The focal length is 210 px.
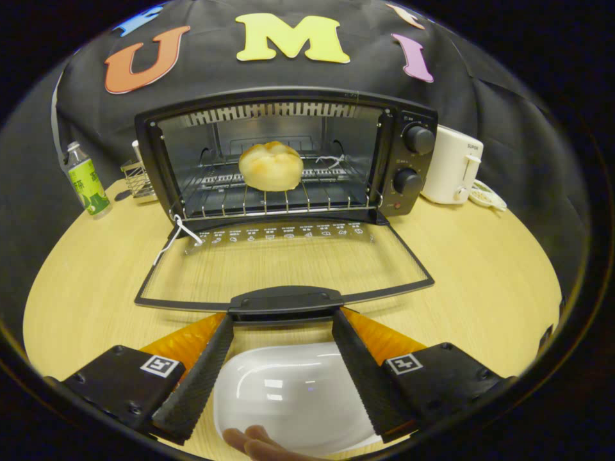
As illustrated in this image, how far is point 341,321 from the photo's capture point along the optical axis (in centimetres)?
12.4

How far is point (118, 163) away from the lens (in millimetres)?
426

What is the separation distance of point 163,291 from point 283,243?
152 millimetres

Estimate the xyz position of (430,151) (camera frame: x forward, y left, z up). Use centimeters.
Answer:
(19.0, -14.0, 10.2)

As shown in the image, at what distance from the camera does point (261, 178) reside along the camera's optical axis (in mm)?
193

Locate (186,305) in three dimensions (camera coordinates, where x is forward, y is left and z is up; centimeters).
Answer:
(12.7, 8.8, -6.3)

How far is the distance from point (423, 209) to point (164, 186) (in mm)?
389

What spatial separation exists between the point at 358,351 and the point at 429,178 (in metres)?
0.343

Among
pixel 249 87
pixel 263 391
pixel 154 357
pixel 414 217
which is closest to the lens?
pixel 154 357

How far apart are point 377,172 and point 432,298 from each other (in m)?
0.168

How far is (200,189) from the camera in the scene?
27.2cm

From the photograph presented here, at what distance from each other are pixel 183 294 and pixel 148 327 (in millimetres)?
57

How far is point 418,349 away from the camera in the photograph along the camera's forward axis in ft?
0.262

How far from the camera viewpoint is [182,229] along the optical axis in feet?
0.647

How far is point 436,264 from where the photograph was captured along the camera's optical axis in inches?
8.72

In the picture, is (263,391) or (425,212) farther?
(425,212)

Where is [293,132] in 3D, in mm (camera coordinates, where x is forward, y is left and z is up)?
(348, 21, 207)

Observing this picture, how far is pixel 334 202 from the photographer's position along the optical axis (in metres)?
0.241

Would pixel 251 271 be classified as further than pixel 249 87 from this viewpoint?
Yes

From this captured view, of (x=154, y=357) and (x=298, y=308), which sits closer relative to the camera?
(x=154, y=357)

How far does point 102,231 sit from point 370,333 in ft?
1.487

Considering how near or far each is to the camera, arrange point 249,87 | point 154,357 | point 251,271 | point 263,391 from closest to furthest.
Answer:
point 154,357
point 263,391
point 249,87
point 251,271

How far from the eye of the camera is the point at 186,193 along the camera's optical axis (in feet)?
0.756
